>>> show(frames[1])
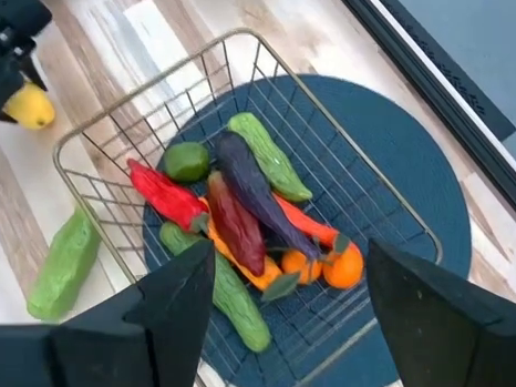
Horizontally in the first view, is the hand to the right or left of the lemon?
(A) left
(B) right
(B)
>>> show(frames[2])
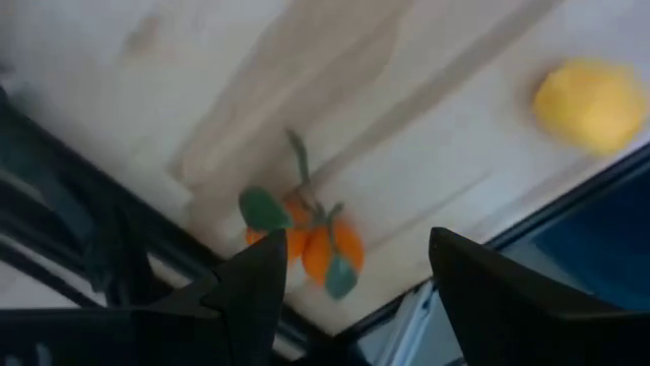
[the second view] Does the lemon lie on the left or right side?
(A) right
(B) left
(A)
